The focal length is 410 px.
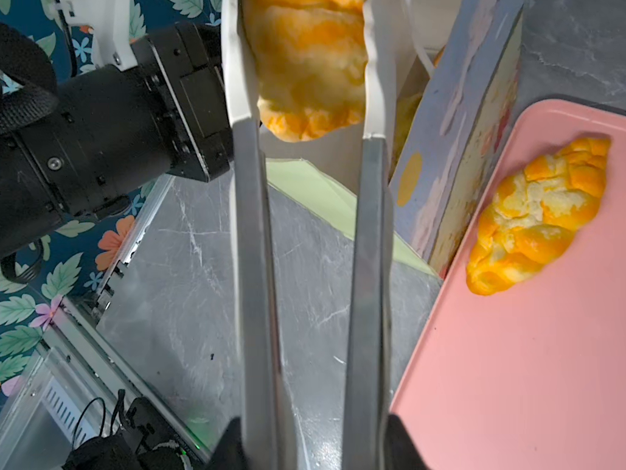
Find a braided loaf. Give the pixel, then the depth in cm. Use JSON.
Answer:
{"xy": [535, 210], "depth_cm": 38.9}

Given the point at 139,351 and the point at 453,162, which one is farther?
the point at 139,351

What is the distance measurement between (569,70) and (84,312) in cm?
73.2

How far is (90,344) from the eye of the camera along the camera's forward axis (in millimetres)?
624

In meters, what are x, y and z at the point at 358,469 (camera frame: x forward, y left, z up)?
(0.079, -0.008, -0.040)

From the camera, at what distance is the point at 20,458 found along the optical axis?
63.0cm

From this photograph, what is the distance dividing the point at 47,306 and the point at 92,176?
58.3 cm

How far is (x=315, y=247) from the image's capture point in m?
0.511

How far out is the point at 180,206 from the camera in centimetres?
61.2

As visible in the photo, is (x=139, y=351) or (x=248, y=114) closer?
(x=248, y=114)

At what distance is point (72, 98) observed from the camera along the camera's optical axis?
17.4 cm

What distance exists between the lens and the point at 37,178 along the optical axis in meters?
0.165

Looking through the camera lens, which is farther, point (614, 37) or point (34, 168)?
point (614, 37)

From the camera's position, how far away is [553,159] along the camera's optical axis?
0.396 meters

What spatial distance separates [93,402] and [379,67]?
0.637 meters

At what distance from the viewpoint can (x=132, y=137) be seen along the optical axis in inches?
7.26

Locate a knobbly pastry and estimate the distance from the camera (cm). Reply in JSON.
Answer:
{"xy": [308, 8], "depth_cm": 12.2}

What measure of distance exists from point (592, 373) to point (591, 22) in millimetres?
344

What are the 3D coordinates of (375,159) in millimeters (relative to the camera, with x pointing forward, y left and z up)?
(100, -16, 18)
